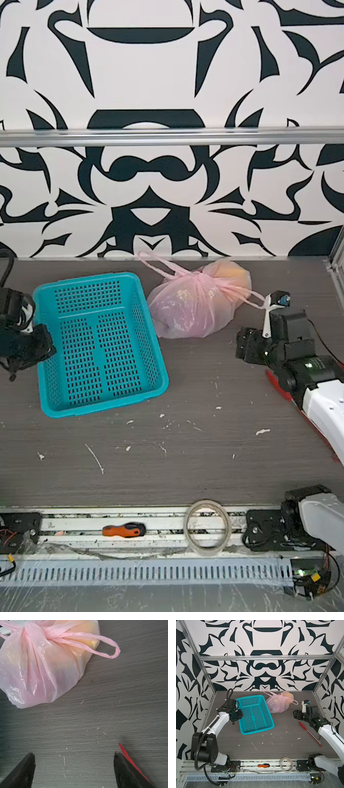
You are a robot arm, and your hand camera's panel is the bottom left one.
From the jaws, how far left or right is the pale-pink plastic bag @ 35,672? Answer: left: 0.082m
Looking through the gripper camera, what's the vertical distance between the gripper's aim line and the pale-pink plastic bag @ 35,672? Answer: up: 0.021m
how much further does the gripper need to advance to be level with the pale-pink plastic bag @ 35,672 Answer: 0.170m
